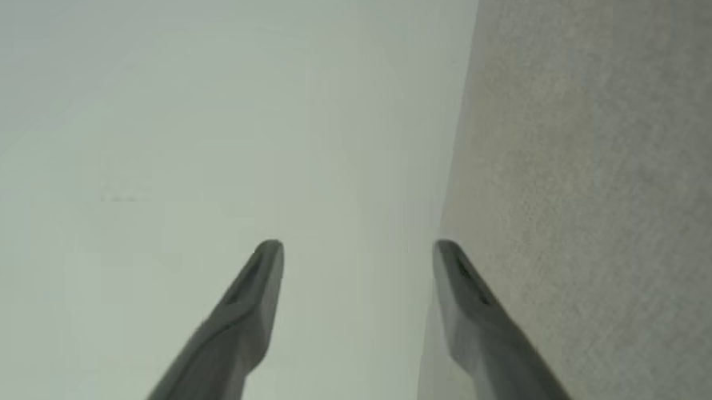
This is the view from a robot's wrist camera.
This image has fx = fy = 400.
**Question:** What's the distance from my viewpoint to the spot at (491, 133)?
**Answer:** ~0.310 meters

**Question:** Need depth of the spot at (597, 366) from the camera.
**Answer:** ~0.179 meters

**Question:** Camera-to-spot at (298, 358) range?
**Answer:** ~0.909 meters

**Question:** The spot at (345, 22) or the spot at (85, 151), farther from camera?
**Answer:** The spot at (85, 151)

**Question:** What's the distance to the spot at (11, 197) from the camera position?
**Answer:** ~0.649 meters

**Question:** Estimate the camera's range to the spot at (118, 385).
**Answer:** ~0.949 meters

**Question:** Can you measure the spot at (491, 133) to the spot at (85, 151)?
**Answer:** ~0.617 meters

